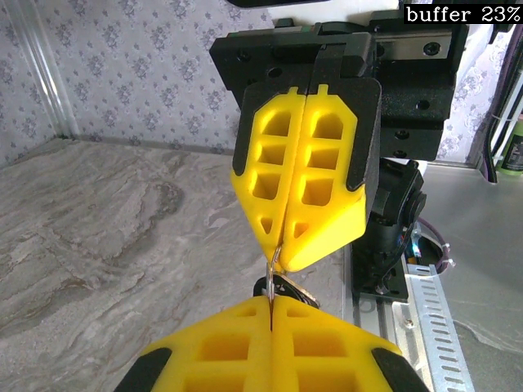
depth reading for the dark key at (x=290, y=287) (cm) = 12
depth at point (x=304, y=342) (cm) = 7
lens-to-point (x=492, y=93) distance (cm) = 62
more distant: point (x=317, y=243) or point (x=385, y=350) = point (x=317, y=243)
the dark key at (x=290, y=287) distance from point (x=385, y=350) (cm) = 5
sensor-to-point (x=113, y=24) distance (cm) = 69
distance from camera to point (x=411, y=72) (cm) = 13
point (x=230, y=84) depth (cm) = 15
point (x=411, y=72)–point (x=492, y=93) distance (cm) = 64
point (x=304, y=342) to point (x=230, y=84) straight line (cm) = 12
